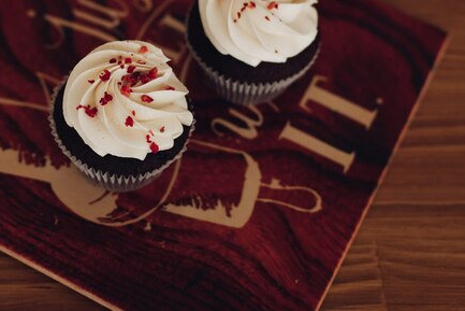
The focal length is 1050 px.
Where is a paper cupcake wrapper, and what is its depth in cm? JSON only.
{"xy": [109, 177], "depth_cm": 49.2}
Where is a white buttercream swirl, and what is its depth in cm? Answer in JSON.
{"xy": [126, 100], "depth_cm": 47.7}
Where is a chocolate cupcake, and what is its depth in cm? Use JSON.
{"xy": [255, 25], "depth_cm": 50.3}
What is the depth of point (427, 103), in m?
0.559
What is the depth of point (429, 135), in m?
0.549
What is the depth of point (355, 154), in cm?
53.6
